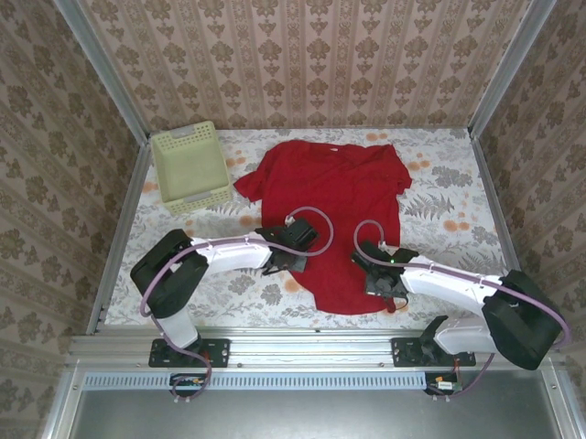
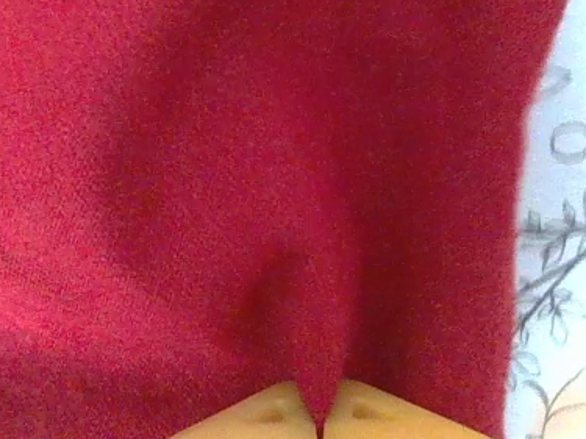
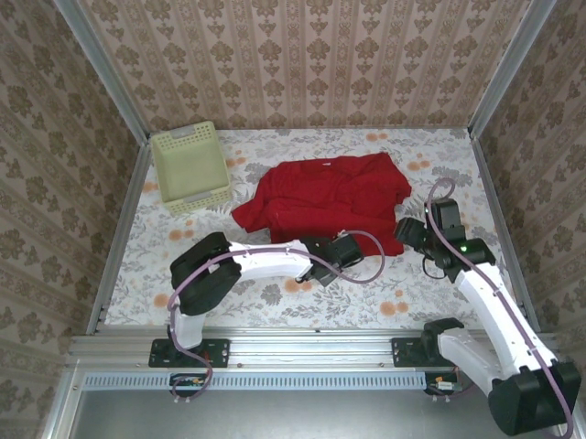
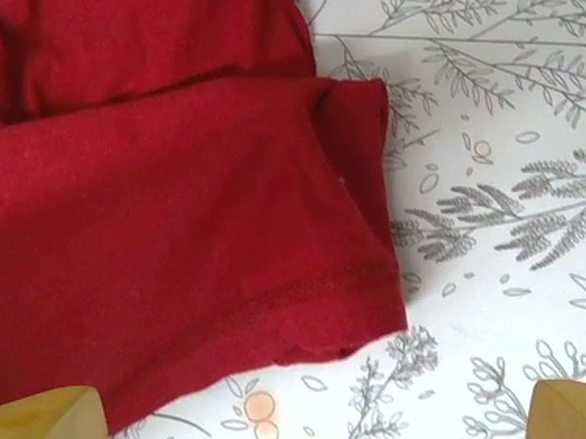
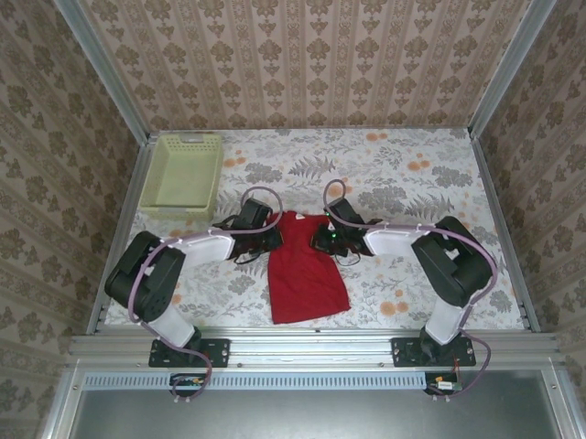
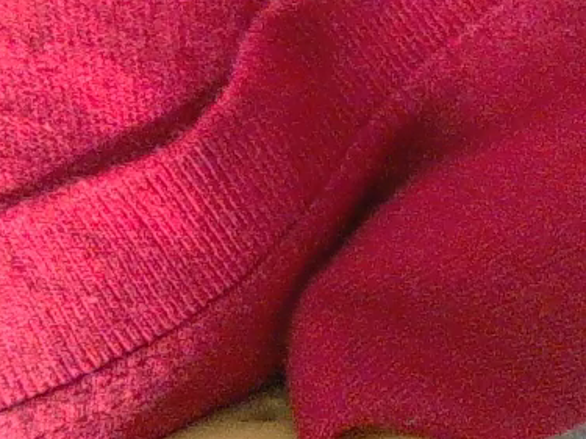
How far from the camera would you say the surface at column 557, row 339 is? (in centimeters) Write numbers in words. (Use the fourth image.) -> twenty-one centimetres
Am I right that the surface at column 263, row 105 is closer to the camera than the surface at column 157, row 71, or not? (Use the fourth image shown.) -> yes
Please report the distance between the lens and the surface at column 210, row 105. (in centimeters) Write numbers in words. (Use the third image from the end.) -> twenty-three centimetres
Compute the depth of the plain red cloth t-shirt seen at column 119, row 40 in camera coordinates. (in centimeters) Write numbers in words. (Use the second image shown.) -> nine centimetres
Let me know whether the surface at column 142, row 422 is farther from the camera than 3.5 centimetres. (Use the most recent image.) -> yes
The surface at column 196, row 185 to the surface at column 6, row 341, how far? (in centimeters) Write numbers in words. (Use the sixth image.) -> three centimetres
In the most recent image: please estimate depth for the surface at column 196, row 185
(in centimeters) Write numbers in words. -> seven centimetres
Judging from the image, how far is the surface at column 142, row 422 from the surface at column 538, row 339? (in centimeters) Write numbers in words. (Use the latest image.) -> five centimetres
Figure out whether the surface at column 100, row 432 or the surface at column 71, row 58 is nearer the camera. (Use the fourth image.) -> the surface at column 100, row 432
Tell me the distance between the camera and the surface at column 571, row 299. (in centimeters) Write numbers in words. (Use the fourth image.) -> twenty-one centimetres
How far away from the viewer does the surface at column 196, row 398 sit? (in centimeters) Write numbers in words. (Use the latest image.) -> eight centimetres
